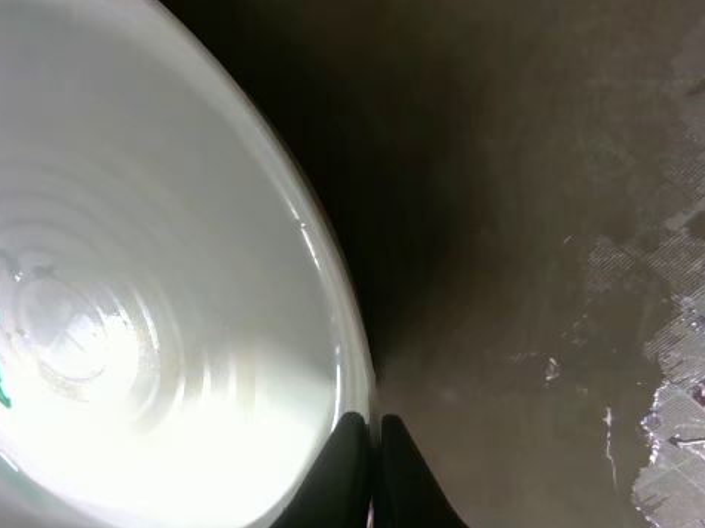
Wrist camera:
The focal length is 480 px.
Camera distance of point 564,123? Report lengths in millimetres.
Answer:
80 millimetres
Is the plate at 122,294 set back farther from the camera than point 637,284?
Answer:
yes
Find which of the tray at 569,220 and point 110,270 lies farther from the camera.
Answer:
point 110,270
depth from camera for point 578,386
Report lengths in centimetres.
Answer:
9.5 centimetres
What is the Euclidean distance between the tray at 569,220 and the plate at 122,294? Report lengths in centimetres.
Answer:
9.9 centimetres
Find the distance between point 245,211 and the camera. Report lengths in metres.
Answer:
0.100 metres
